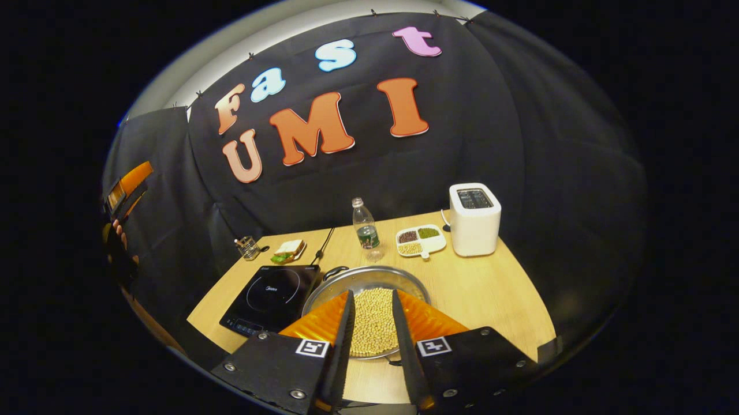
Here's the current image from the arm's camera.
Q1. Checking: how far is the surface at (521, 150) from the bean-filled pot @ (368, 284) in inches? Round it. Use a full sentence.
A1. In the real scene, the surface at (521, 150) and the bean-filled pot @ (368, 284) are separated by 33 in, point to point.

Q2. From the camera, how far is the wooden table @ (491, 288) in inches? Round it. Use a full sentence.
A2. The photo places the wooden table @ (491, 288) at a depth of 12 in.

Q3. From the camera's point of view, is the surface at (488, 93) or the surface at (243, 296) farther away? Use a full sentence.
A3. Between the surface at (243, 296) and the surface at (488, 93), the greater distance from the camera belongs to the surface at (488, 93).

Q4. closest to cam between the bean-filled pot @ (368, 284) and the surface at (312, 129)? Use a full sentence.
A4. Of the surface at (312, 129) and the bean-filled pot @ (368, 284), the one nearer the lens is the bean-filled pot @ (368, 284).

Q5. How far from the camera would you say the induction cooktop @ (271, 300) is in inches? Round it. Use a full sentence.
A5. Along the camera's viewing axis, the induction cooktop @ (271, 300) is 14 in out.

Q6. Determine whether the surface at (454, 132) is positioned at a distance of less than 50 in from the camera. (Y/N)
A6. Y

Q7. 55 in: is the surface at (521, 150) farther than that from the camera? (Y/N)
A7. N

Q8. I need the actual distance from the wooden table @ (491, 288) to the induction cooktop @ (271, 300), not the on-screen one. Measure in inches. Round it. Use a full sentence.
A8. The vector from the wooden table @ (491, 288) to the induction cooktop @ (271, 300) has a length of 20 in.

